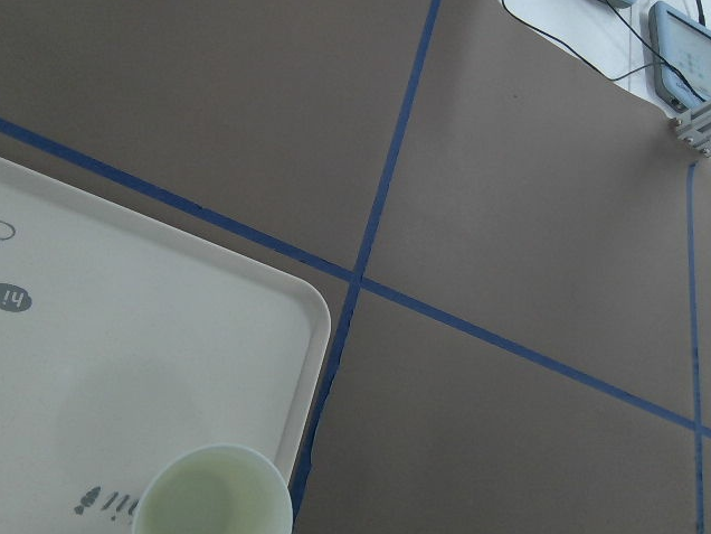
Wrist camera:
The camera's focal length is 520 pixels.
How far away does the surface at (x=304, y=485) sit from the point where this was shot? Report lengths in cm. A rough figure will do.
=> 36 cm
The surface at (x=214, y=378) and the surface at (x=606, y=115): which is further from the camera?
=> The surface at (x=606, y=115)
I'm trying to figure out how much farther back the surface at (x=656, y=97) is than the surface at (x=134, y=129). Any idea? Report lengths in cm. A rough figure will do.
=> 51 cm
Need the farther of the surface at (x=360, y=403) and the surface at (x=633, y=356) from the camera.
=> The surface at (x=633, y=356)
